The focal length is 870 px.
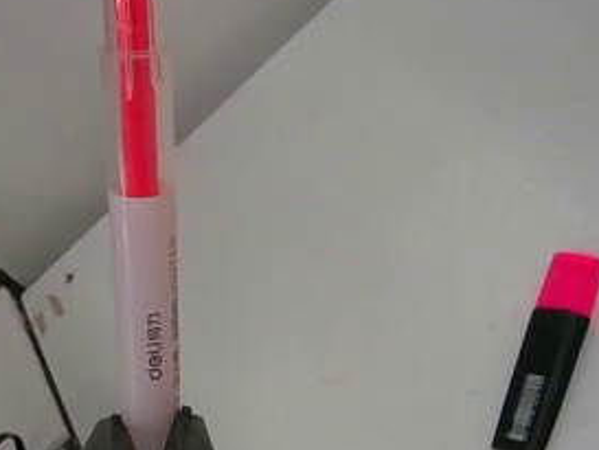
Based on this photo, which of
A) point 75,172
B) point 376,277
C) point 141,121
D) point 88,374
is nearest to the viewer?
point 141,121

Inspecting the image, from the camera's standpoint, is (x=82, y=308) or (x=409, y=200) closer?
(x=409, y=200)

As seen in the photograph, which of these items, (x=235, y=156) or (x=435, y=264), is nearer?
(x=435, y=264)

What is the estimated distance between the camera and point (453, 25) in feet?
2.00

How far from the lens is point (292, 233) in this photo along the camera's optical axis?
0.57 m

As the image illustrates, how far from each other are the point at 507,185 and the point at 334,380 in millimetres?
146

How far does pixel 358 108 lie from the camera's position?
2.005ft

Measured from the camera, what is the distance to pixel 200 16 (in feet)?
2.29

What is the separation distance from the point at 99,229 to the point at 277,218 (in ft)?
0.58

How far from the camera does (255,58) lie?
0.74 meters

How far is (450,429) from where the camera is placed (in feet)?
1.42

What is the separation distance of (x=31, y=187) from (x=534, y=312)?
432 millimetres

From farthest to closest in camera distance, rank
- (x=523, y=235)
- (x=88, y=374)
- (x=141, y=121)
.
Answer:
(x=88, y=374) → (x=523, y=235) → (x=141, y=121)

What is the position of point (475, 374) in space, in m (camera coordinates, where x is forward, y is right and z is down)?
(0.446, 0.088, 0.076)

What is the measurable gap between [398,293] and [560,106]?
0.14 meters

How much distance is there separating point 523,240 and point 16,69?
15.43 inches

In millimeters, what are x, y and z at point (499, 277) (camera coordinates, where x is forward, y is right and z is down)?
(473, 104, 29)

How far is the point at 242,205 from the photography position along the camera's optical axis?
61.5 centimetres

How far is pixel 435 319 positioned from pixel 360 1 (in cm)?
30.0

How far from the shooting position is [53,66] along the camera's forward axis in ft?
2.17

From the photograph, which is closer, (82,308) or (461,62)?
(461,62)

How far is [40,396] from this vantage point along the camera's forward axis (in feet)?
1.99

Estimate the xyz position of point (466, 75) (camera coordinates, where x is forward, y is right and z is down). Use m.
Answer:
(0.575, 0.103, -0.092)
